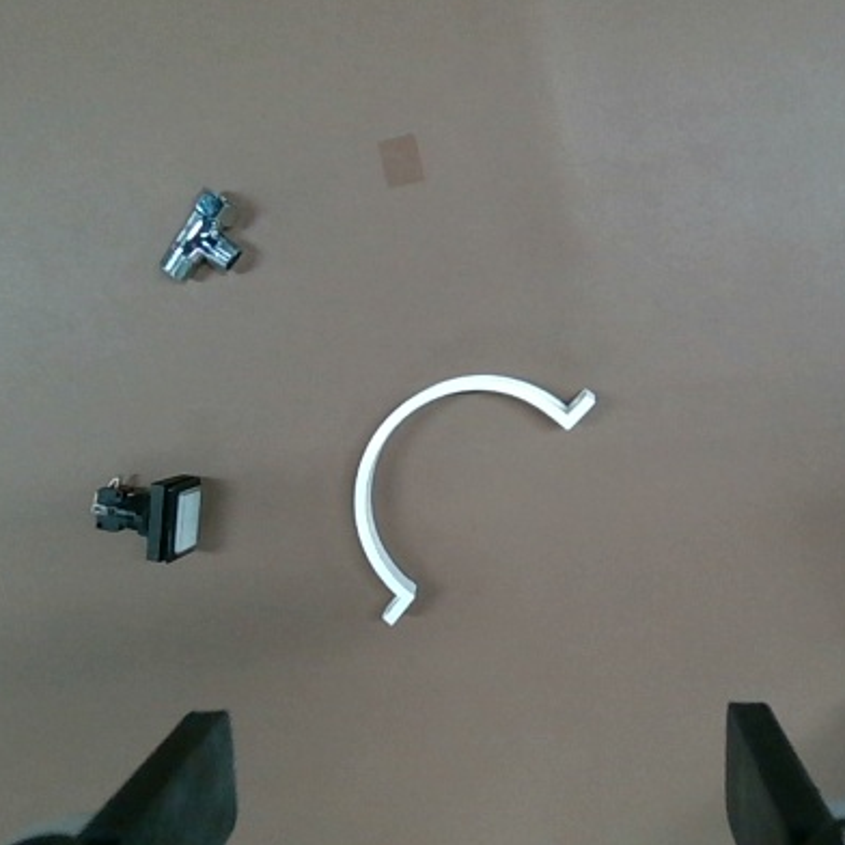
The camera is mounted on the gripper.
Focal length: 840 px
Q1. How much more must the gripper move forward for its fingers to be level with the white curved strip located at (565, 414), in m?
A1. 0.371 m

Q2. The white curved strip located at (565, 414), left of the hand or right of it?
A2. right

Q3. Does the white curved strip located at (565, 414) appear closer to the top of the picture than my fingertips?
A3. yes

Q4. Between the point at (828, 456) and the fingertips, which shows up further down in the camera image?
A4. the fingertips

